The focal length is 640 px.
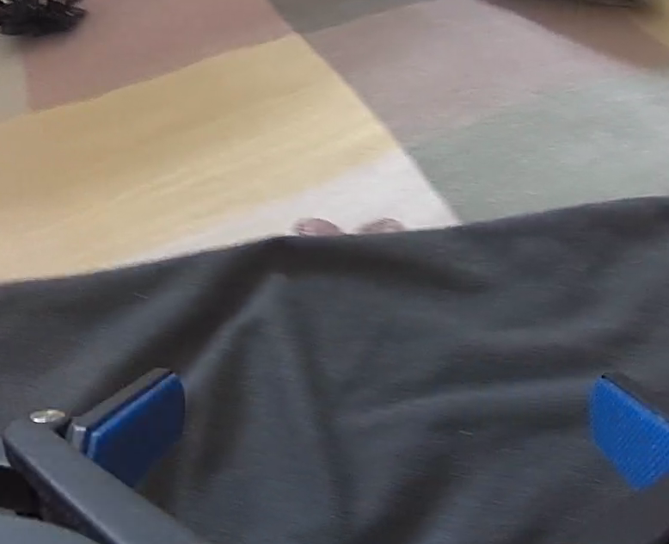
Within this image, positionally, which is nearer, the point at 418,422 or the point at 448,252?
the point at 418,422

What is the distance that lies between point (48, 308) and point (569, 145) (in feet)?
0.874

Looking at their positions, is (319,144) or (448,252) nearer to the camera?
(448,252)

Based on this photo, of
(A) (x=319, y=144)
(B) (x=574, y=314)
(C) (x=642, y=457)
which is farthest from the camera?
(A) (x=319, y=144)

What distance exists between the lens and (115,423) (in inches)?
4.38

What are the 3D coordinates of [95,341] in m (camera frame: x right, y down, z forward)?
(-0.092, 0.028, 0.236)

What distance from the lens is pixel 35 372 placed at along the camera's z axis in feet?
0.744

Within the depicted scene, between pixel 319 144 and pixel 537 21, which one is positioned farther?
pixel 537 21

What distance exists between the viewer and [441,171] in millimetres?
305

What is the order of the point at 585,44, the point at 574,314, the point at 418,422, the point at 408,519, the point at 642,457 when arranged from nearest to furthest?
the point at 642,457 < the point at 408,519 < the point at 418,422 < the point at 574,314 < the point at 585,44

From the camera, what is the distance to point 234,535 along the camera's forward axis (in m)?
0.196

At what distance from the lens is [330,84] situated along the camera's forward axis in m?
0.347

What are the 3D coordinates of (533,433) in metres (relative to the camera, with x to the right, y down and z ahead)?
(0.071, 0.059, 0.220)

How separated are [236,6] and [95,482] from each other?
384mm

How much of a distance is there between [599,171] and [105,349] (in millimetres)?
251

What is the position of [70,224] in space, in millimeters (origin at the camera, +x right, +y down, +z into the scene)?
(-123, -20, 280)

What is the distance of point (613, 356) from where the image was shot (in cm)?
23.9

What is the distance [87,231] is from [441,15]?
0.879 ft

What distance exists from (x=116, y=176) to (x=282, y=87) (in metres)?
0.106

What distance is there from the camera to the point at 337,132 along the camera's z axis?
32.1 cm

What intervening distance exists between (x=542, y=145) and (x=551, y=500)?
190 mm

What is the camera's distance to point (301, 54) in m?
0.367

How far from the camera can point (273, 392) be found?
225 millimetres
